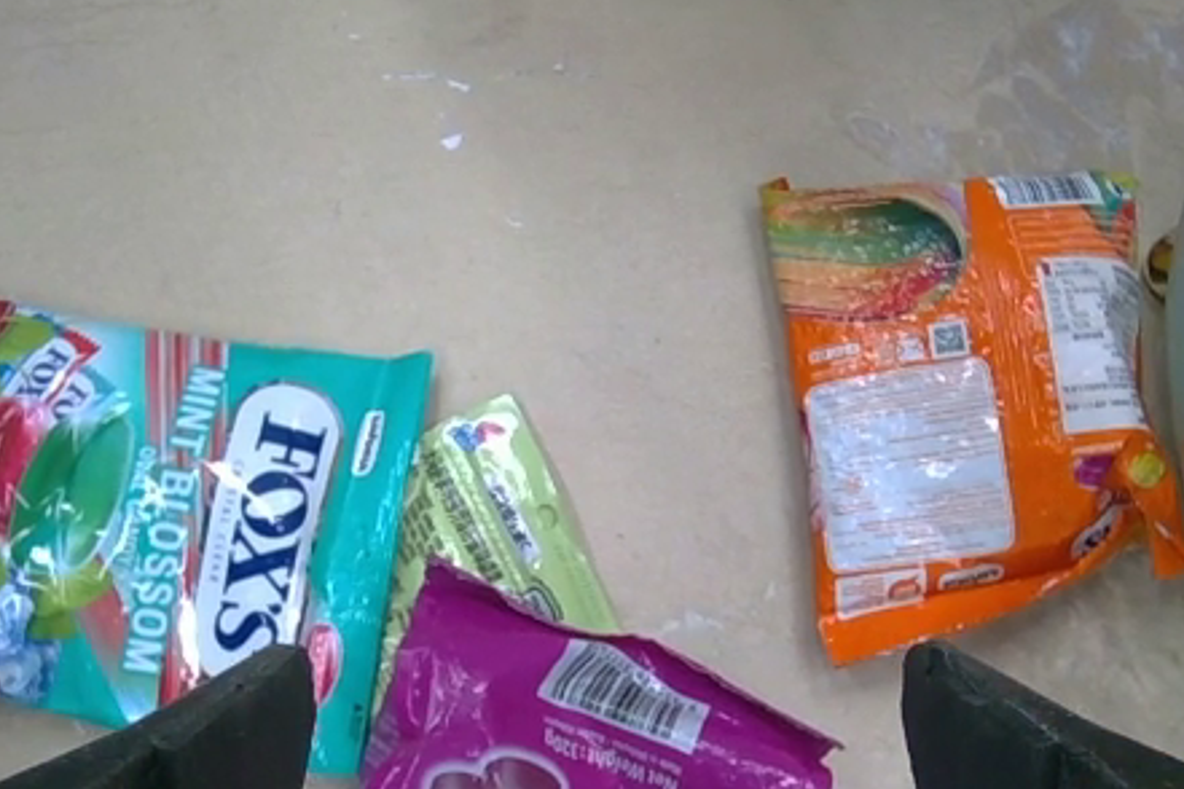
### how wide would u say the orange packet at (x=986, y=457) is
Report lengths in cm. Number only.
10.6

